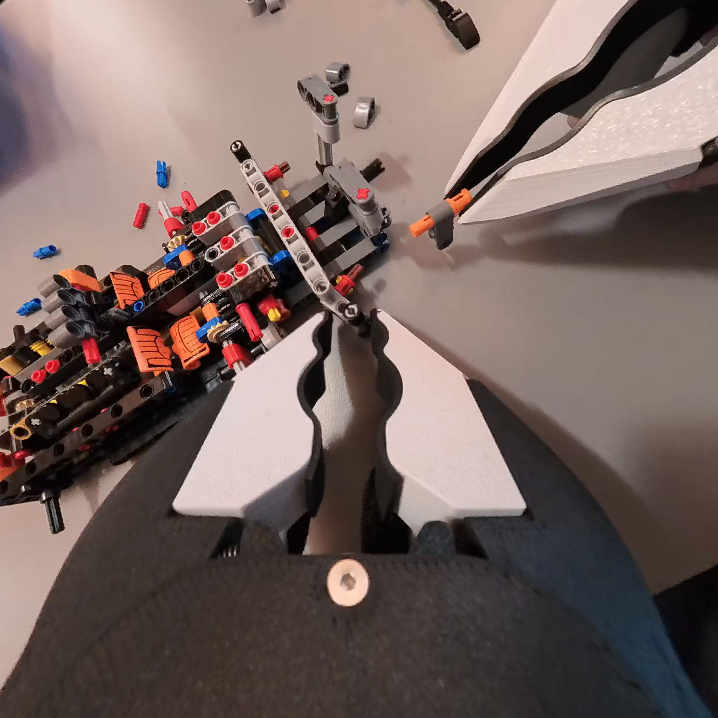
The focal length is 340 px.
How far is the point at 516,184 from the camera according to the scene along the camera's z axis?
0.349ft

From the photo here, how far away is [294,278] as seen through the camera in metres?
0.15

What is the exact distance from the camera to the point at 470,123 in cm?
16.8

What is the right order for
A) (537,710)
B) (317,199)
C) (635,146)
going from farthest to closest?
(317,199) > (635,146) > (537,710)

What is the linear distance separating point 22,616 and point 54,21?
42.4 cm

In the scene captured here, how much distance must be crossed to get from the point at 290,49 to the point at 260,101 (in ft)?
0.13

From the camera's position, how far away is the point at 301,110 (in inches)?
7.54

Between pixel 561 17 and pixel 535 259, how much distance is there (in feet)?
0.26

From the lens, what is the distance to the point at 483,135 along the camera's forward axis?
110mm

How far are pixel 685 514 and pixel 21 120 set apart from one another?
1.494 ft

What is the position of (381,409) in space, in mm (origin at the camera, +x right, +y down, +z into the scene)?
(10, 22, 149)

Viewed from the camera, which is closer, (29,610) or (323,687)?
(323,687)

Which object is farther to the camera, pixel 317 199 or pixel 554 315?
pixel 317 199

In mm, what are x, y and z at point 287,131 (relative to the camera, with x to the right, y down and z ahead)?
(-42, -133, 190)

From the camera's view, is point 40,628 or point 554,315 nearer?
point 40,628

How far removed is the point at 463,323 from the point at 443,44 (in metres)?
0.16

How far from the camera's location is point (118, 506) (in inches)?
2.48

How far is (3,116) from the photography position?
24.9cm

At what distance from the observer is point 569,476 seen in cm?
7.0

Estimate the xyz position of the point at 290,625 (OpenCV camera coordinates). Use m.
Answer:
(-0.009, 0.035, 0.046)

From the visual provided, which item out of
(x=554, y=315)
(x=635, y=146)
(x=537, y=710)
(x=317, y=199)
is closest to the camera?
(x=537, y=710)

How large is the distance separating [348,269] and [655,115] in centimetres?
10.6

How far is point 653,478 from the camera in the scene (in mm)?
125
